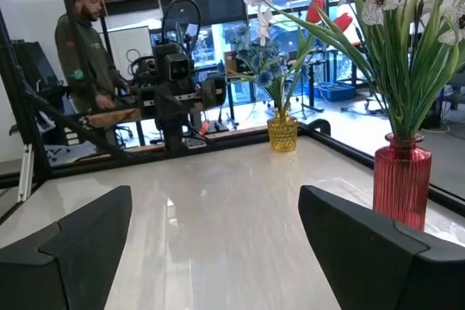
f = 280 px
[request] How much approach distance remains between the fingertips and the red vase at (402, 159), in centimeters? Number only.
[reply] 18
[request] How far left or right should I steer the arm to line up with the red vase at (402, 159), in centimeters?
[reply] right by 21
